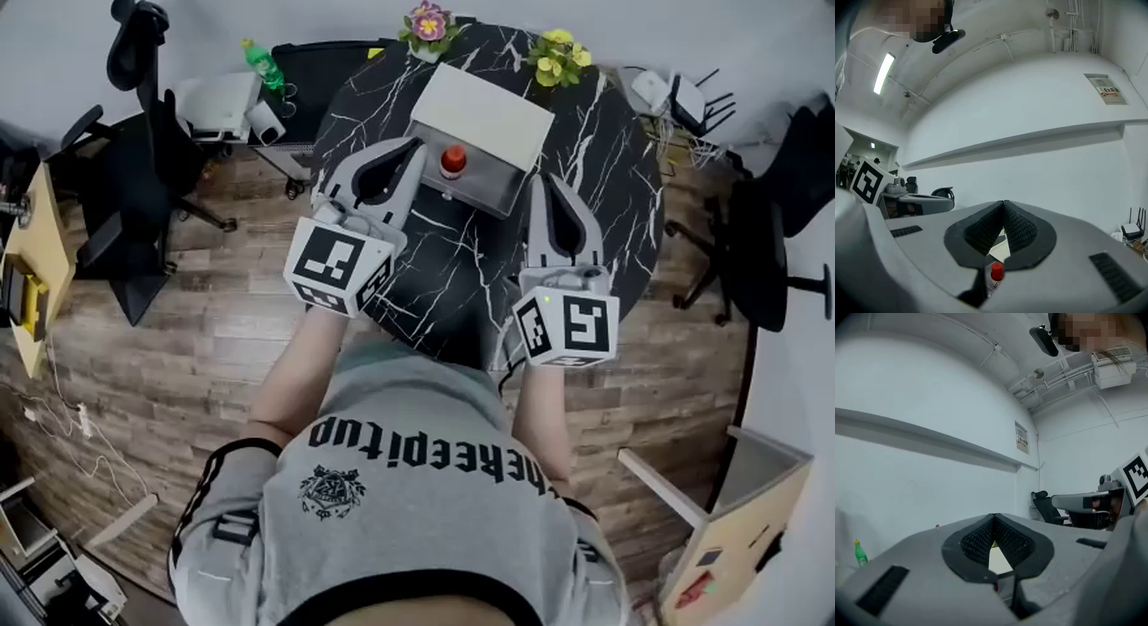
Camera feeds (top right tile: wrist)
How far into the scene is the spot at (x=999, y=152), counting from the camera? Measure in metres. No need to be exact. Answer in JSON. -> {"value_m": 1.05}
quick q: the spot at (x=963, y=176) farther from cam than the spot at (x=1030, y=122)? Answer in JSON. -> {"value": true}
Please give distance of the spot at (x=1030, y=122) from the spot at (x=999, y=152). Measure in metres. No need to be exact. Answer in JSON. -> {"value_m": 0.47}
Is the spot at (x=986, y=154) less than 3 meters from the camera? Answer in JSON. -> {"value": true}
